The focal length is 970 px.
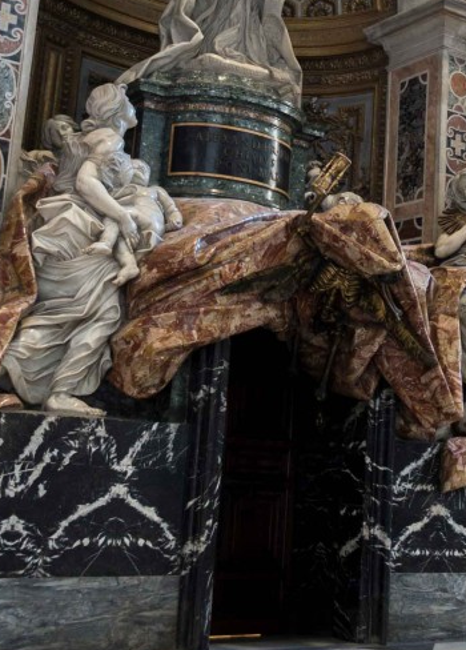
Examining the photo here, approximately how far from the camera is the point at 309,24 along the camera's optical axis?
863cm

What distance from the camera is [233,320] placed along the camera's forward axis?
524 centimetres

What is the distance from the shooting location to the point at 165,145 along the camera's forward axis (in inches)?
256

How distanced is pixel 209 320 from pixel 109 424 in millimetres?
755

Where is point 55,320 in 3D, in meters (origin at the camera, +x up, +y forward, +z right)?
(0.02, 5.01, -0.91)

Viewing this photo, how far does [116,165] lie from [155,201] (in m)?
0.30

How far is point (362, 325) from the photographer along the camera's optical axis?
558 centimetres

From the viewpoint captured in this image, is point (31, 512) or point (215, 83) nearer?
point (31, 512)

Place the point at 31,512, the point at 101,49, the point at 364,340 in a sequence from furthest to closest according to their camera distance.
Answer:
1. the point at 101,49
2. the point at 364,340
3. the point at 31,512

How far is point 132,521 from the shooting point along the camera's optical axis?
4.95 meters

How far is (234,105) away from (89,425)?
8.63ft

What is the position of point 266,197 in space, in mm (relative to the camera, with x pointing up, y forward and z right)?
(858, 6515, 229)

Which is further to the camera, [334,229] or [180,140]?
[180,140]

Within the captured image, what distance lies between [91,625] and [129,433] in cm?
94

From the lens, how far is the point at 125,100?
552 centimetres

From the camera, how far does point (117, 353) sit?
5.09m

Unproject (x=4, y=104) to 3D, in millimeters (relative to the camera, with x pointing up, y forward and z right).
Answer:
(1265, 5555, -1311)

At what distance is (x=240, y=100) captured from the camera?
21.2 ft

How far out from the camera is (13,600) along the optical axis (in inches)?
180

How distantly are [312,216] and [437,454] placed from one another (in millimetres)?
1808

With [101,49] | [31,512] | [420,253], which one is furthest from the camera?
[101,49]

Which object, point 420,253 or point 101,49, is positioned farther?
point 101,49

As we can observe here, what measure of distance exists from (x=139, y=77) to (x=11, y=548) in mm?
3383
